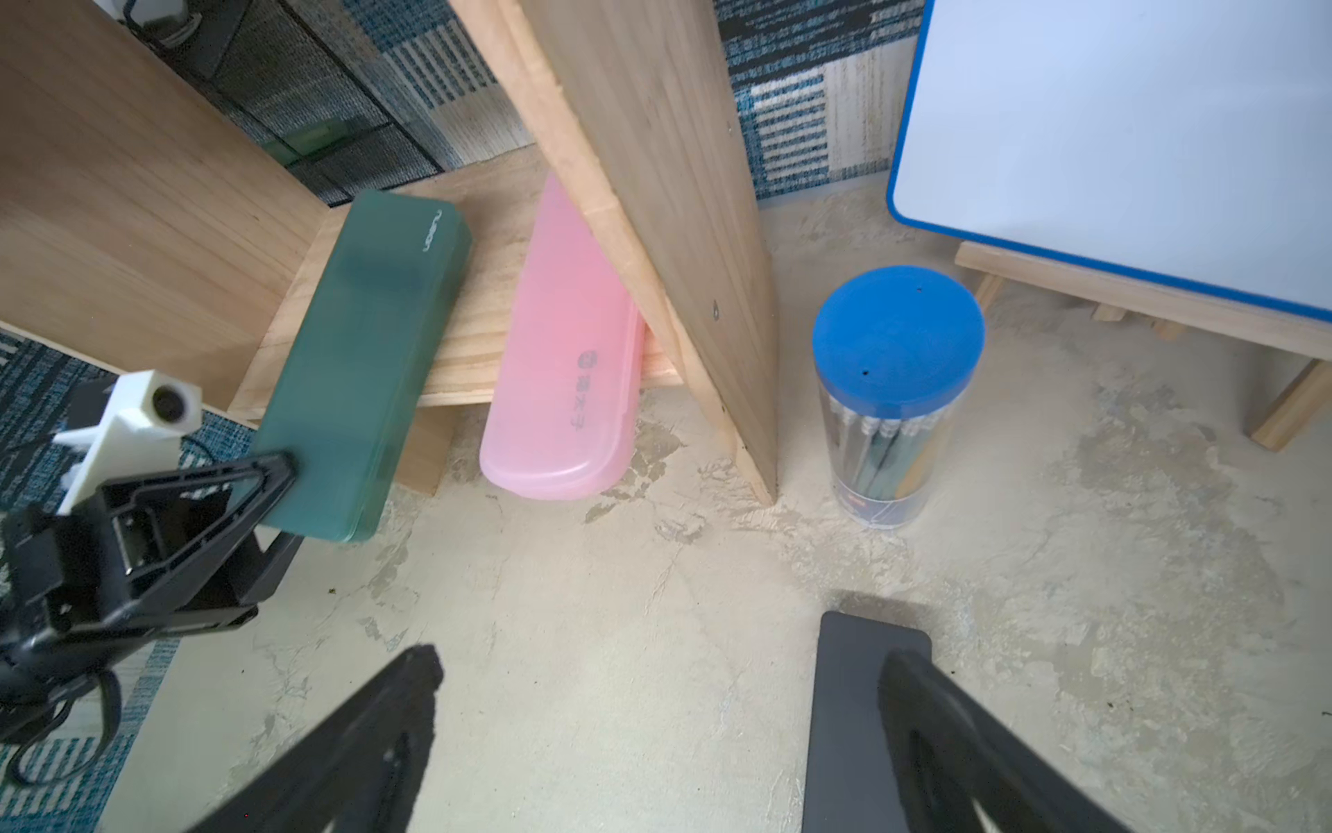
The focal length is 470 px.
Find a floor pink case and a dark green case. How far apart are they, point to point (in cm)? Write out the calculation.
Floor pink case: at (557, 443), depth ≈ 21.0 cm
Dark green case: at (339, 414), depth ≈ 27.2 cm
Offset across the image ≈ 14.1 cm
Depth offset = 27.2 - 21.0 = 6.2 cm
Distance = √(offset across the image² + depth offset²) = √(14.1² + 6.2²) = 15.4 cm
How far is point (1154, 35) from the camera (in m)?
0.237
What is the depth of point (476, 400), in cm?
28.6
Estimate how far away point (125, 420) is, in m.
0.259
